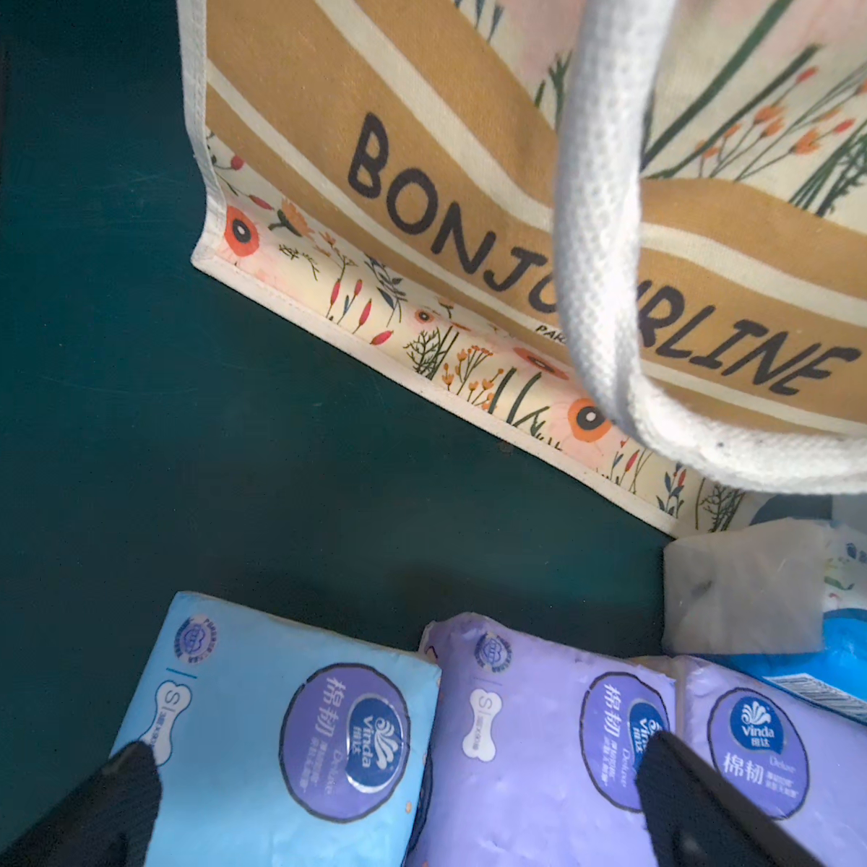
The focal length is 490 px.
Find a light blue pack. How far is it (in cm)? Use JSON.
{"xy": [283, 717], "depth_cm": 15.6}
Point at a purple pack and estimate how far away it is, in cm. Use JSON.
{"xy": [548, 714], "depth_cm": 17.8}
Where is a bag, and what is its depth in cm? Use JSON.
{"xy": [837, 323], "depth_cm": 16.1}
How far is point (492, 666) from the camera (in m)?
0.181
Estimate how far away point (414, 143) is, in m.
0.150
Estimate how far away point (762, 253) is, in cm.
14.4
